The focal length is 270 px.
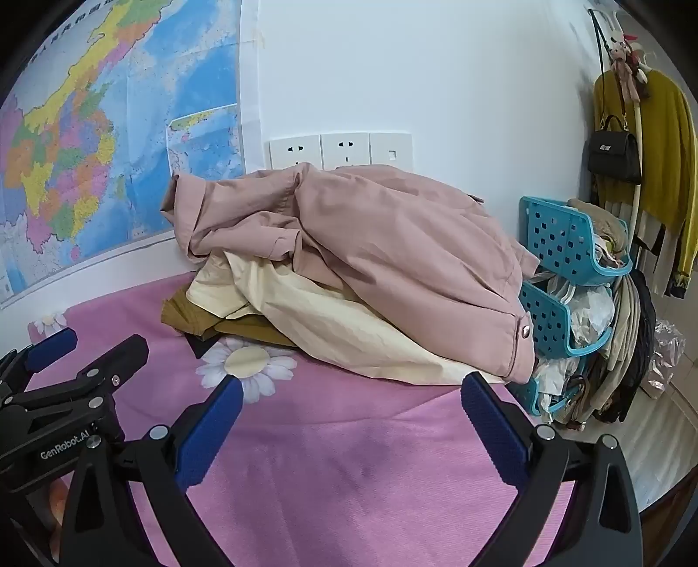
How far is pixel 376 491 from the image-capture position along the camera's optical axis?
177 mm

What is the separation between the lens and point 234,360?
321 millimetres

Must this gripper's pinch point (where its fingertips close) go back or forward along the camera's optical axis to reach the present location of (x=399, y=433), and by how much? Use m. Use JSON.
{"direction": "forward", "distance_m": 0.099}

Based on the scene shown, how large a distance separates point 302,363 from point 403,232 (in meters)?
0.191

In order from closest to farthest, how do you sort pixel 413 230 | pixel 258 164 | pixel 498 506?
pixel 498 506
pixel 413 230
pixel 258 164

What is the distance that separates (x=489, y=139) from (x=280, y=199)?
519 mm

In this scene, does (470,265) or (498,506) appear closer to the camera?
(498,506)

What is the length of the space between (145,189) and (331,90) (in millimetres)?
387

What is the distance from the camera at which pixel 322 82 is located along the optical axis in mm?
342

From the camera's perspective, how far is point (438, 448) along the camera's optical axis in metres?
0.208

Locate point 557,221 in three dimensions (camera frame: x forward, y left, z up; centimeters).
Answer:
(48.3, -49.9, 19.1)

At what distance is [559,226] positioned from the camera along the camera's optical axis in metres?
0.481

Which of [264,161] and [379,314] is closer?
[379,314]

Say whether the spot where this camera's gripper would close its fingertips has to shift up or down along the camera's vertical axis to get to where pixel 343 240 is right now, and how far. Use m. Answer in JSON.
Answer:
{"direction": "up", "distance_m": 0.097}

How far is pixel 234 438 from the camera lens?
0.217 metres

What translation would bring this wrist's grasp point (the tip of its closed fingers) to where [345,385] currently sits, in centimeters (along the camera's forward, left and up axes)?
(15.7, 0.6, -5.7)

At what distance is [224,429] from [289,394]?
0.199 m

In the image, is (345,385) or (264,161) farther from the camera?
(264,161)

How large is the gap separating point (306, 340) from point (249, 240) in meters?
0.125

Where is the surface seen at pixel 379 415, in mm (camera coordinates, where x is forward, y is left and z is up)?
(252, -30, -115)

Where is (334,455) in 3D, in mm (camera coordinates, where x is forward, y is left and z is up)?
(210, 14, -137)

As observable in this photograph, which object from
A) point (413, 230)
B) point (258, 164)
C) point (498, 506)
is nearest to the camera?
point (498, 506)

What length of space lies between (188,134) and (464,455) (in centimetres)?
59.4

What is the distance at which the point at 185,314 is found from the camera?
1.015 ft

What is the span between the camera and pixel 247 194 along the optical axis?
0.281m

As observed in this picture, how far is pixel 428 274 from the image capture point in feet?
0.828

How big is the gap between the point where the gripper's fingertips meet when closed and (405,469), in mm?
133
